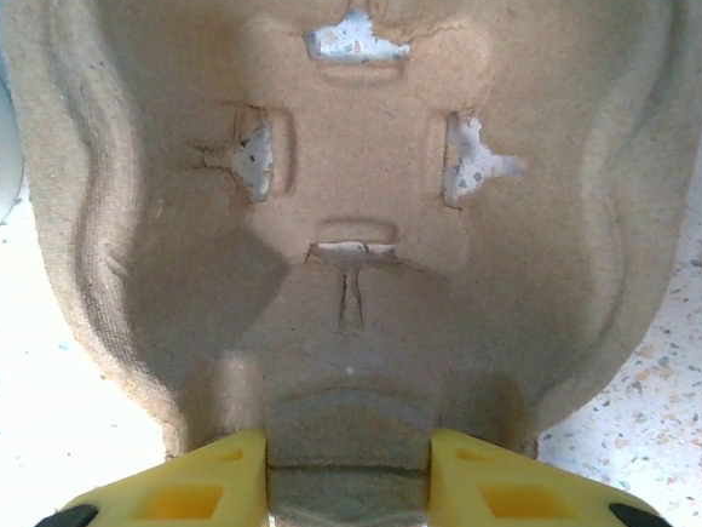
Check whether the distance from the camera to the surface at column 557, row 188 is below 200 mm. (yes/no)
Yes.
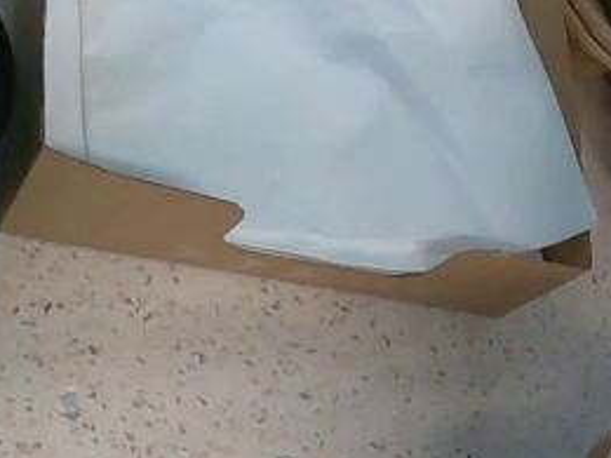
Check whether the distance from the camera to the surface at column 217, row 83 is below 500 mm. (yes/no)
Yes.
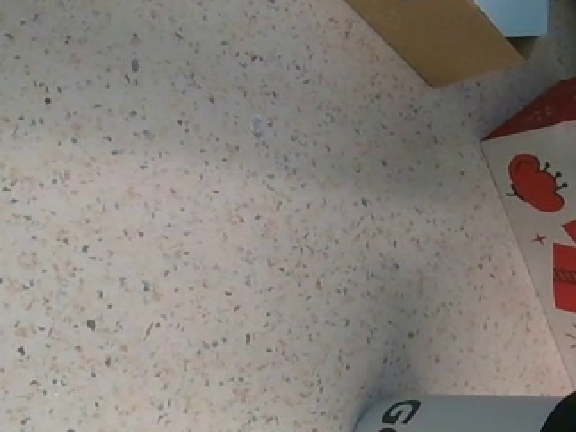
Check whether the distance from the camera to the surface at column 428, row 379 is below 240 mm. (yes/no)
No.
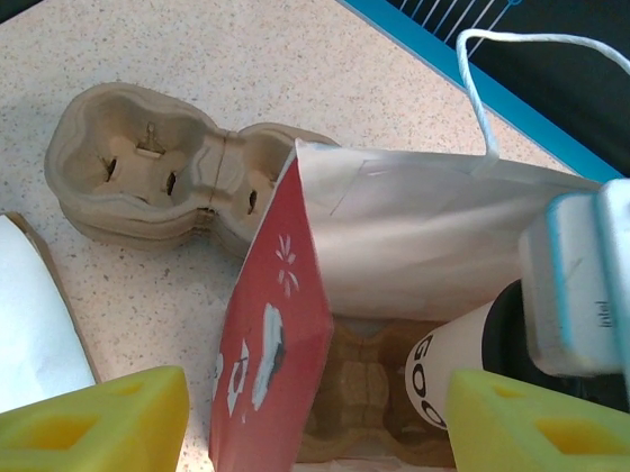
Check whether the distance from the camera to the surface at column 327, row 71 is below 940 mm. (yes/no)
Yes.
